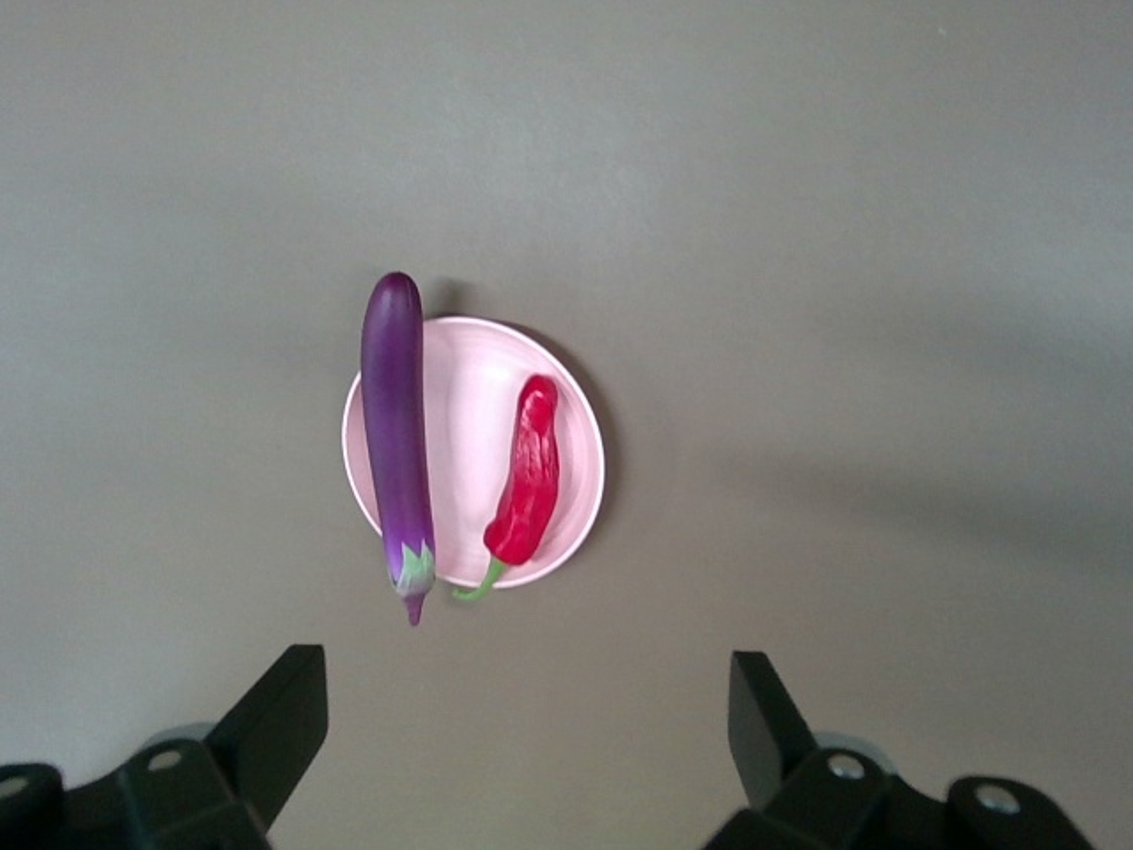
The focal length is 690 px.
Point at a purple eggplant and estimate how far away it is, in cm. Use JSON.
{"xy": [392, 326], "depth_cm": 42.4}
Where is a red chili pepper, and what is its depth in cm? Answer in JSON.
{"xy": [528, 496], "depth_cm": 46.3}
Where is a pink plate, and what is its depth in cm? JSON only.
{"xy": [482, 362], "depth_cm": 48.3}
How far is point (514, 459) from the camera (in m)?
0.463
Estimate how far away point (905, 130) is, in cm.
38.5
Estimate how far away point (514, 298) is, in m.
0.470
